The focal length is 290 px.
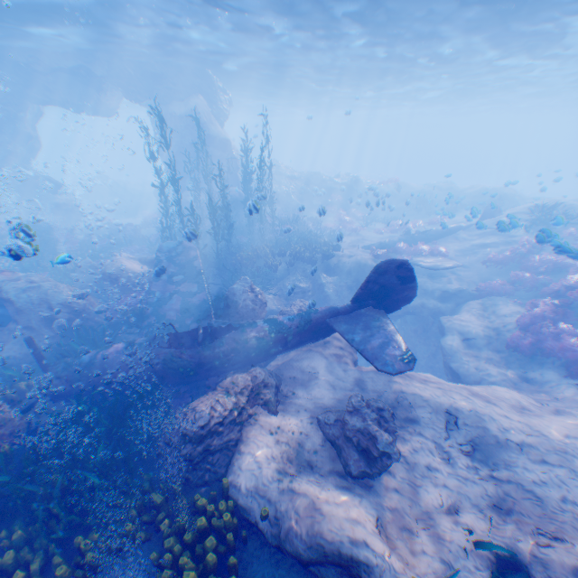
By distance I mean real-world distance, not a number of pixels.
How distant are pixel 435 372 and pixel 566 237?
1157 centimetres

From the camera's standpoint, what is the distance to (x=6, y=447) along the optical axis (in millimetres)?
6156

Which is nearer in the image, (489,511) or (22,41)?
(489,511)

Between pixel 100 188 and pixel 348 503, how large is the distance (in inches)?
1800

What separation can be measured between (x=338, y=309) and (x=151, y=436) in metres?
5.73

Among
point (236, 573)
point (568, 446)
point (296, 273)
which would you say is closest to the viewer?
point (236, 573)

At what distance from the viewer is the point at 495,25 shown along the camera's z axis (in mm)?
16453

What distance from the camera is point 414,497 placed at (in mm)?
5496

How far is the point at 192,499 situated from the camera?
5.76m

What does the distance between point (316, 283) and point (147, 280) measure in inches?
333

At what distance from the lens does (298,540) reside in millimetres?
4539

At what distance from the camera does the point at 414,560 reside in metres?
4.49

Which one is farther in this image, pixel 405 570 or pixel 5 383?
pixel 5 383

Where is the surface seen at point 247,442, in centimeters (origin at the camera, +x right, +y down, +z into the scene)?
(-88, 327, 616)

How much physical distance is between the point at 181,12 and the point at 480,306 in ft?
68.8

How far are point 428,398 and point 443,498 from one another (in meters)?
2.02

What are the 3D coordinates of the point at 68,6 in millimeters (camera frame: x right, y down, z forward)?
(-10679, -13649, 13977)

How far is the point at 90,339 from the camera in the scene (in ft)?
34.8

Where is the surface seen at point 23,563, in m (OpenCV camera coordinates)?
(-4.29, 4.43, 4.68)

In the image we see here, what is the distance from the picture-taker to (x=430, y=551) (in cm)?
462

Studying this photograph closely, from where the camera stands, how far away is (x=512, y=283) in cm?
1490

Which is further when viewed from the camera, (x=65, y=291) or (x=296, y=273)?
(x=296, y=273)

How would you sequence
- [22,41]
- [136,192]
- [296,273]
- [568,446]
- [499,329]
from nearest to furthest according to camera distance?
[568,446] → [499,329] → [296,273] → [22,41] → [136,192]
